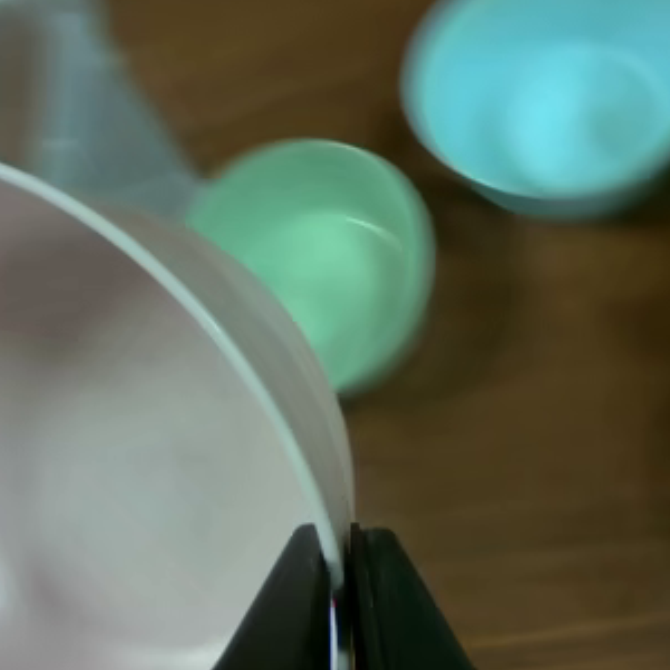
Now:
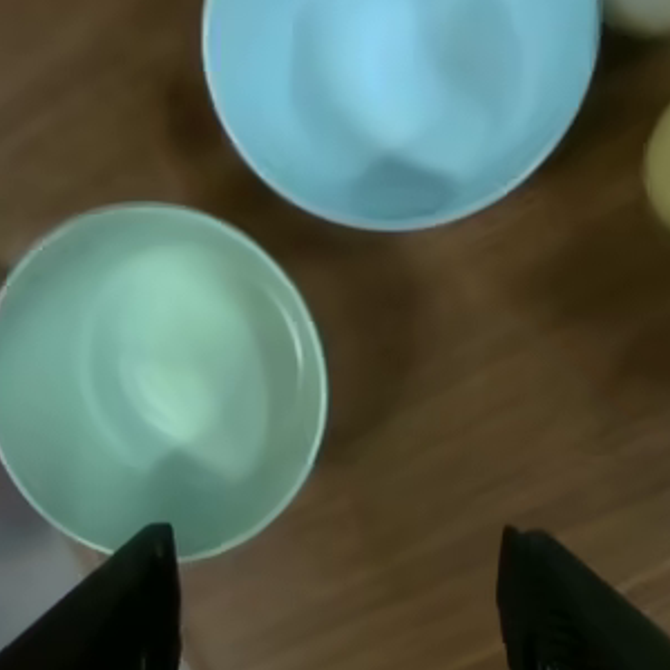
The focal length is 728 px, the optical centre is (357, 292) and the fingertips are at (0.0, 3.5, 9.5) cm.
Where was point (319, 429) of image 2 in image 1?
[393, 354]
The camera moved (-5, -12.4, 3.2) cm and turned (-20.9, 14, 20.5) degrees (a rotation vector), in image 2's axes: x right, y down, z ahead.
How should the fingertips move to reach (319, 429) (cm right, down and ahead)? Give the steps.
Match in image 1: (393, 354)
Lens distortion: small
Corrected for the turn = (393, 354) rotated by (20.9, -14, -20.5) degrees = (184, 102)
Disparity in y = 102 - 429 = -327 px
Pixels from centre = 102 - 292 = -190 px
Depth = (focal length · move down - pixels from centre · move ahead) / disparity = (728 · (-12.4) - (-190) · 3.2) / (-327) = (-9027.2 - (-608)) / (-327) = -8419.2 / (-327) = 25.7 cm
Right of the camera = (x - centre x) · depth / focal length = (319 - 357) · 25.7 / 728 = -1.3 cm
Down from the camera = (y - centre y) · depth / focal length = (429 - 292) · 25.7 / 728 = 4.8 cm
From the fingertips = (right, down, depth) - fingertips = (-1.3, 4.8, 25.7) - (0.0, 3.5, 9.5) = (-1.3, 1.3, 16.2) cm
Between the fingers? no
